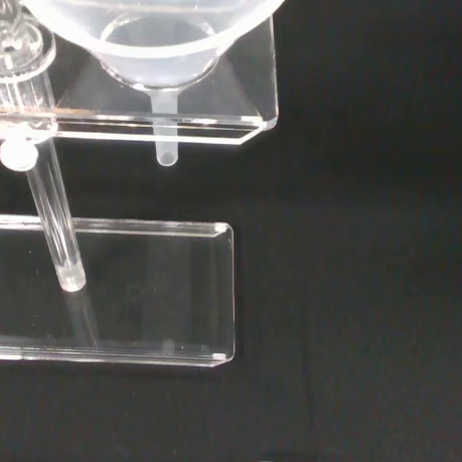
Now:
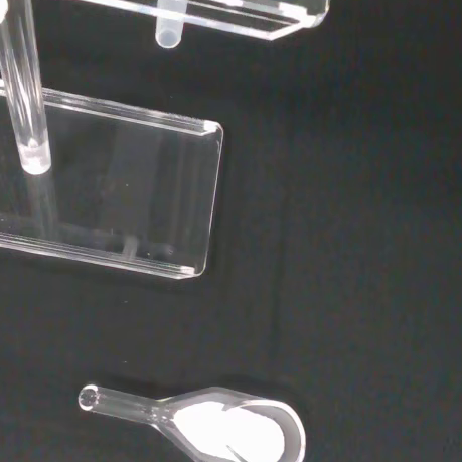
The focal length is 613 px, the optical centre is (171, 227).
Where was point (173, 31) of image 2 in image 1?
[170, 151]
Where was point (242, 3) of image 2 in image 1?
[213, 121]
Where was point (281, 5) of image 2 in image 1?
[242, 117]
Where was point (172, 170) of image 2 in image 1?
[192, 270]
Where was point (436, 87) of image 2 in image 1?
[417, 163]
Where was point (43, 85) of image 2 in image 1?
[72, 215]
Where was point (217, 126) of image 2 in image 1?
[227, 226]
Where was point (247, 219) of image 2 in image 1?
[266, 304]
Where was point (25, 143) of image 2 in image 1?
[62, 265]
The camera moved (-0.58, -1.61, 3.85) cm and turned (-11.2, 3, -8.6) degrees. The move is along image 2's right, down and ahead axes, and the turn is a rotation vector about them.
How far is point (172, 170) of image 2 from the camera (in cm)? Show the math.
Match in image 1: (192, 270)
Lens distortion: small
Without the rotation = (192, 270) rotated by (11.2, -3, 8.6) degrees = (162, 150)
Parallax in y = 150 - 170 = -20 px
Pixels from centre = 150 - 227 = -77 px
Depth = (focal length * move down - pixels from centre * move ahead) / parallax = (613 * (-1.61) - (-77) * 3.85) / (-20) = (-986.93 - (-296.45)) / (-20) = -690.48 / (-20) = 34.5 cm
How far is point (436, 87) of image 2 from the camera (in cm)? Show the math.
Match in image 1: (417, 163)
Lens distortion: small
Without the rotation = (417, 163) rotated by (11.2, -3, 8.6) degrees = (404, 77)
Parallax in x = 404 - 436 = -32 px
Pixels from centre = 404 - 171 = 233 px
Depth = (focal length * move right - pixels from centre * move ahead) / parallax = (613 * (-0.58) - 233 * 3.85) / (-32) = (-355.54 - 897.05) / (-32) = -1252.59 / (-32) = 39.1 cm
